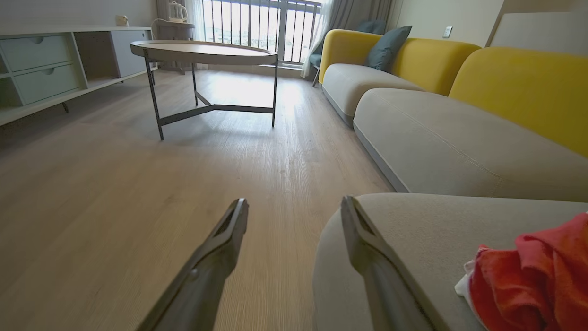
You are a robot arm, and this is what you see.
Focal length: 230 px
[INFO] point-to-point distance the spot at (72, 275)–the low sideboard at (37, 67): 1.184 m.
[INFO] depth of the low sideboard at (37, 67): 1.102 m.
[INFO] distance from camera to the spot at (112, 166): 1.024 m.
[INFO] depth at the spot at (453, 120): 0.844 m.
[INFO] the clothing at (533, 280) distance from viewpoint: 0.175 m.
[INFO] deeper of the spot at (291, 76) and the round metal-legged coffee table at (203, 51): The spot at (291, 76).
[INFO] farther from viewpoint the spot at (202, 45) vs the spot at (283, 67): The spot at (283, 67).
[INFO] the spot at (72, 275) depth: 0.582 m.
